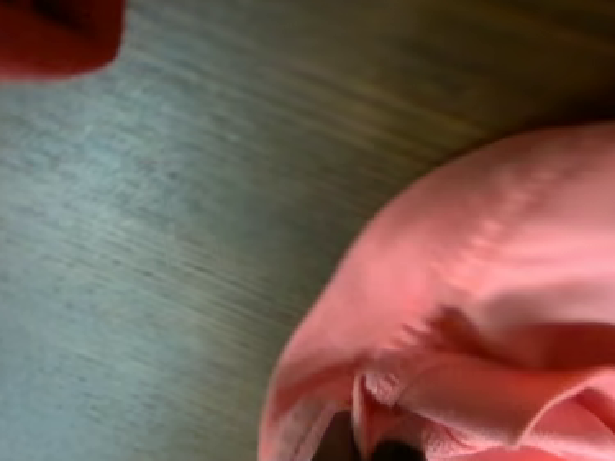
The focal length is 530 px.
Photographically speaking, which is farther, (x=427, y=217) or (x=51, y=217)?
(x=51, y=217)

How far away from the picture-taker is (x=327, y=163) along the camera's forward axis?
8.8cm

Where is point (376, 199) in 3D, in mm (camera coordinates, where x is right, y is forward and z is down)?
(12, 88, -5)

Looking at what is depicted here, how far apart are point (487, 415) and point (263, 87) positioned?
0.218 feet

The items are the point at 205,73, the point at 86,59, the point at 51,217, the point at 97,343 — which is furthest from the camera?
the point at 97,343

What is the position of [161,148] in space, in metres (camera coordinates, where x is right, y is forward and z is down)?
(-0.025, 0.098, -0.014)

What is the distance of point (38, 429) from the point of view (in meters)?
0.174

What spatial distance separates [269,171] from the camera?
0.093 meters

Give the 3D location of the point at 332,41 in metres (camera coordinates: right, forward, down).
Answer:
(0.004, 0.077, -0.027)

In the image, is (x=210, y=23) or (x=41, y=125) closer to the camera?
(x=210, y=23)

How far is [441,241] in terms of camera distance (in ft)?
0.278

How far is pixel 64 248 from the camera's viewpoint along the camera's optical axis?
12.2cm

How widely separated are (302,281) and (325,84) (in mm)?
39

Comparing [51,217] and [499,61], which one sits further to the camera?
[51,217]

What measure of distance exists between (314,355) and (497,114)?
62 millimetres

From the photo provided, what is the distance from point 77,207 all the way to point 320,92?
0.195 ft

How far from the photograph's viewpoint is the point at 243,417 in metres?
0.135

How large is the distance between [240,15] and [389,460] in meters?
0.066

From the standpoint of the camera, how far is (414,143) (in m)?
0.081

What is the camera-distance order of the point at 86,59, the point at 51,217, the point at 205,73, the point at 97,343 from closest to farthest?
the point at 86,59
the point at 205,73
the point at 51,217
the point at 97,343

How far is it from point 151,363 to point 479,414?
0.082 meters

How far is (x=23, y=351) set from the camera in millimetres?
151

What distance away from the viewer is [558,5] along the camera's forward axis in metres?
0.064
